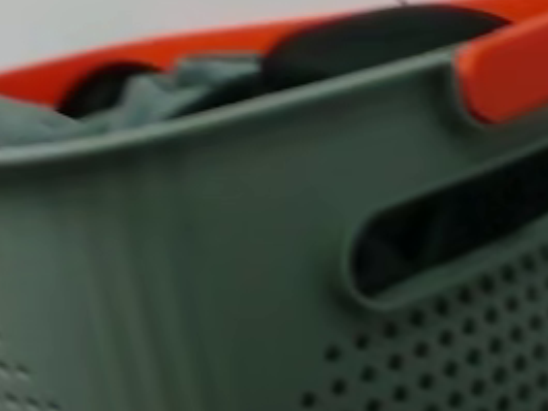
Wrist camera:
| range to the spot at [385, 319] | 13.4 inches. |
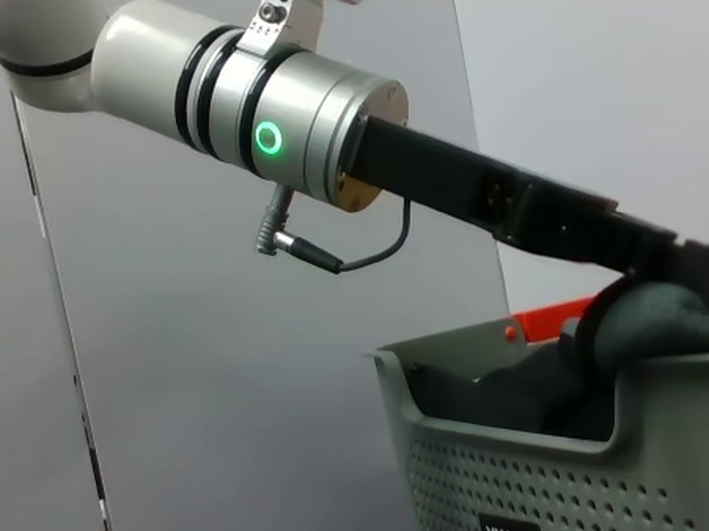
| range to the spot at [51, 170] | 29.4 inches. |
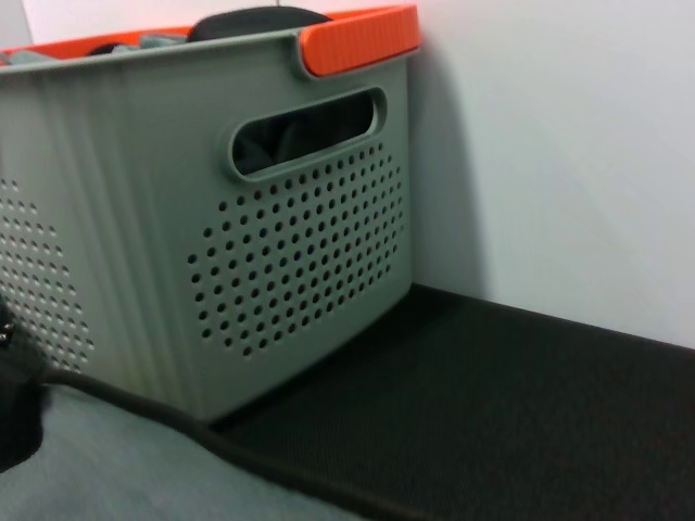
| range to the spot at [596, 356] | 14.6 inches. |
